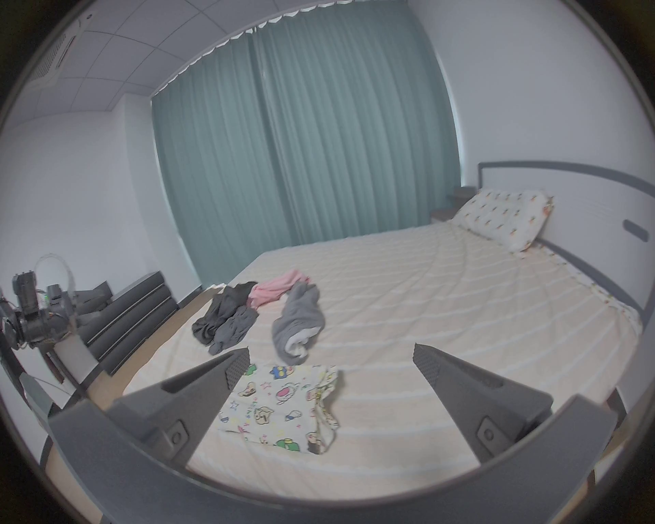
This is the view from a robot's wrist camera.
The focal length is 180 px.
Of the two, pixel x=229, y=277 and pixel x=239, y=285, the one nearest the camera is pixel x=239, y=285.
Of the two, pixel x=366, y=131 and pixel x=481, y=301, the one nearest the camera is pixel x=481, y=301.
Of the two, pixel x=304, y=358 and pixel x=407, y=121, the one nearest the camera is pixel x=304, y=358.
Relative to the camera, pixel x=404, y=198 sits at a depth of 1.51 m.
